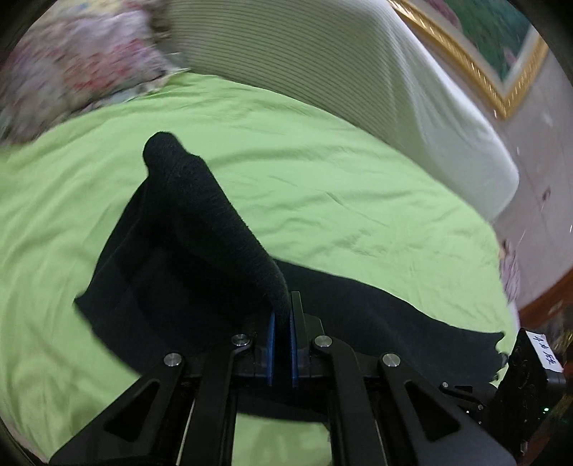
the point at (101, 251) depth value ... 15.5cm
excess range of the ribbed pale headboard @ (322, 65) relative to the point at (366, 265) ... 8.6cm
viewer distance to the point at (290, 415) ... 15.0cm
distance the point at (405, 369) to the ribbed pale headboard @ (322, 65) ... 50.6cm
the point at (306, 105) distance to camera ... 39.0cm
the point at (273, 82) distance from viewpoint ... 40.3cm
depth reading for the point at (335, 186) ... 31.3cm
lens-to-point at (405, 369) distance ... 5.6cm
